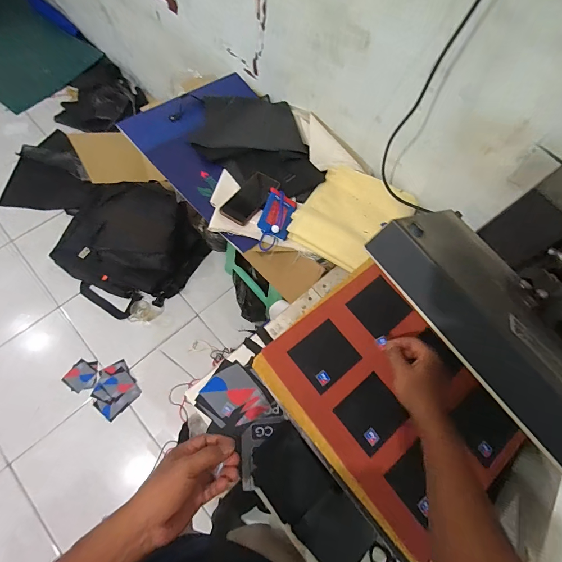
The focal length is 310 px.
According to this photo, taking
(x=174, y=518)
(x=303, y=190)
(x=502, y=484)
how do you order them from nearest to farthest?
(x=174, y=518), (x=502, y=484), (x=303, y=190)

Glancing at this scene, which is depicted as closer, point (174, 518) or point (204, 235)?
point (174, 518)

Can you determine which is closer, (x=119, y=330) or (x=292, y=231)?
(x=292, y=231)

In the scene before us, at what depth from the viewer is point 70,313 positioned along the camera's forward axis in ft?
4.21

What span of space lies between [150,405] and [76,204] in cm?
98.2

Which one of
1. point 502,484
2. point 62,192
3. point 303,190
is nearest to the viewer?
point 502,484

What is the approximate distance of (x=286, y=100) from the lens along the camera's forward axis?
931 mm

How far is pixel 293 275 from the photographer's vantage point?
2.584 feet

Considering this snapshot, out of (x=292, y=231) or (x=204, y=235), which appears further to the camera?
(x=204, y=235)

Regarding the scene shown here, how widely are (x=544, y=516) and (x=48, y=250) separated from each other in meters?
1.71

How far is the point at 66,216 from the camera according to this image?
1403mm

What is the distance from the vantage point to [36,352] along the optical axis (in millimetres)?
1224

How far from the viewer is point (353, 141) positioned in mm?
861

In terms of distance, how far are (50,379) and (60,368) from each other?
0.160ft

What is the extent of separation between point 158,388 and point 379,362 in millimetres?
980

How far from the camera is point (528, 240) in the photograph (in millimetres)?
530

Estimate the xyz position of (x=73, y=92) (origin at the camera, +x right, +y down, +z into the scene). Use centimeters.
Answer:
(-113.3, -102.9, 171.4)

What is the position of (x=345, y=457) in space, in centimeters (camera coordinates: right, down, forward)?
(10.1, 27.9, 49.5)

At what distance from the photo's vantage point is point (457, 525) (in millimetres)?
319

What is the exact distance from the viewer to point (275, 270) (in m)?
0.81

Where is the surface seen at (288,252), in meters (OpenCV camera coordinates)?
(0.018, -0.070, 0.759)

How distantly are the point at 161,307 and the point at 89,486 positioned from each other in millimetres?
673

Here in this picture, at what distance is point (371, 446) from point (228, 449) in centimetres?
23.9
